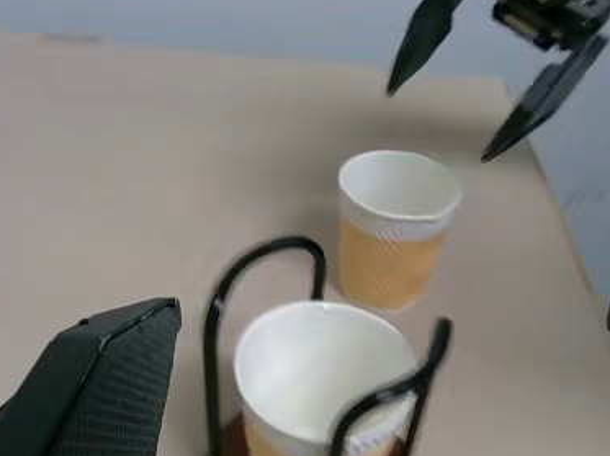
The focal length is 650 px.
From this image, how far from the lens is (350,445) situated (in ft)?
0.75

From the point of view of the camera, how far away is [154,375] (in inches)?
3.64

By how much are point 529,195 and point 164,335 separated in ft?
1.52

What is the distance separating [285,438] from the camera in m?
0.23

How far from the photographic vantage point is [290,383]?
0.26 m

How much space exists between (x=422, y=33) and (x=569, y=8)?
75 millimetres

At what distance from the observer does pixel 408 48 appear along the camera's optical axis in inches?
13.81

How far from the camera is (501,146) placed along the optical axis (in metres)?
0.34

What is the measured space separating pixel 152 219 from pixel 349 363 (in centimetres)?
23.5

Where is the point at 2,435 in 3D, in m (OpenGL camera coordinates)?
(-0.030, -0.021, -0.063)

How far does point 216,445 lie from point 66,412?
241mm

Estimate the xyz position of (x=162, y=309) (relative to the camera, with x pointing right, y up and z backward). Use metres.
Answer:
(-0.021, -0.012, -0.097)

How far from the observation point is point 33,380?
7.1 cm

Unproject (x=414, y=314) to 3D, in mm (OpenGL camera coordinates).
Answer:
(69, -55, -403)

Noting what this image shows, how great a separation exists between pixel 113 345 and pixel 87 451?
0.01 metres

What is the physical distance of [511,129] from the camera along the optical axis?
0.33 m

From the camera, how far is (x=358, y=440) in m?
0.23
